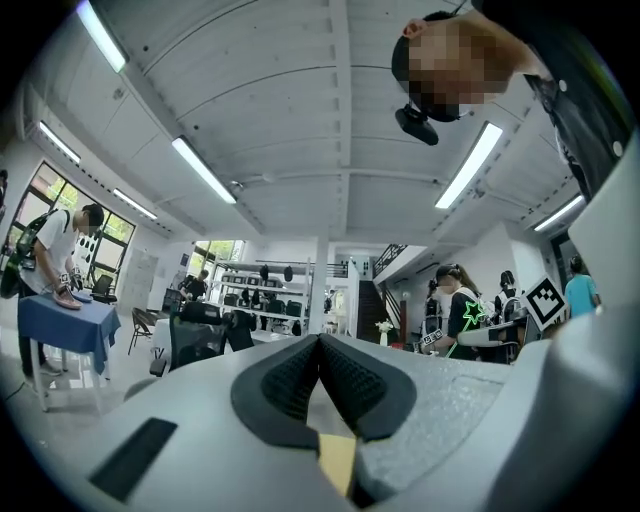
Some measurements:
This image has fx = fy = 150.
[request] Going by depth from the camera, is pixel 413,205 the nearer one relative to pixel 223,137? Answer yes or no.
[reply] no
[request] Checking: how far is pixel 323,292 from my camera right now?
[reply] around 2.79 m
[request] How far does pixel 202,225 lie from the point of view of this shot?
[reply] around 3.38 m
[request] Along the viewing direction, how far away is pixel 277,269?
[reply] around 2.56 m
